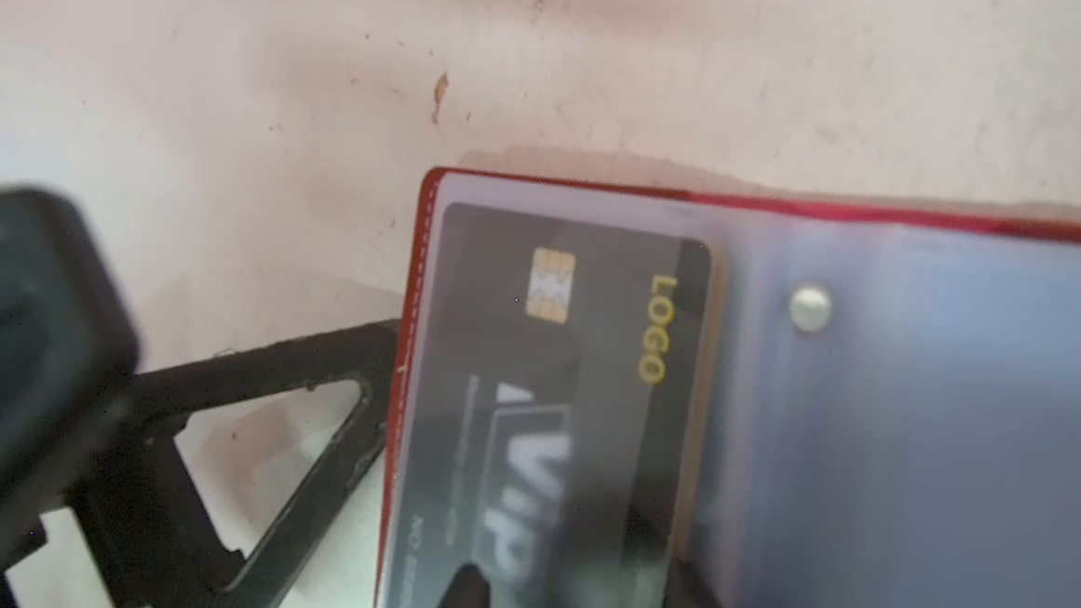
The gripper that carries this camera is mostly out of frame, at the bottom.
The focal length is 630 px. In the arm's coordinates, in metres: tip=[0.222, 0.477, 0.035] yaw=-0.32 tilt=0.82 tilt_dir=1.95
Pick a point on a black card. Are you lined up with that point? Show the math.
Black card: at (581, 382)
Going straight down, the gripper lands at: (579, 588)
Gap right in the picture ≈ 0.002 m
Gap up in the picture ≈ 0.030 m
Picture right, in the arm's axes = (cos(yaw), sin(yaw)) = (cos(-0.32), sin(-0.32)) = (0.949, -0.315)
Picture up, in the arm's axes = (-sin(yaw), cos(yaw)) = (0.315, 0.949)
Move = gap right × picture right + gap up × picture up = 0.002 × (0.949, -0.315) + 0.030 × (0.315, 0.949) = (0.011, 0.028) m
Goal = tip + move = (0.222, 0.477) + (0.011, 0.028) = (0.233, 0.505) m
Length of the move = √(0.011² + 0.028²) = 0.030 m
Lined up (within 0.02 m)? 0.030 ≥ 0.02, so no
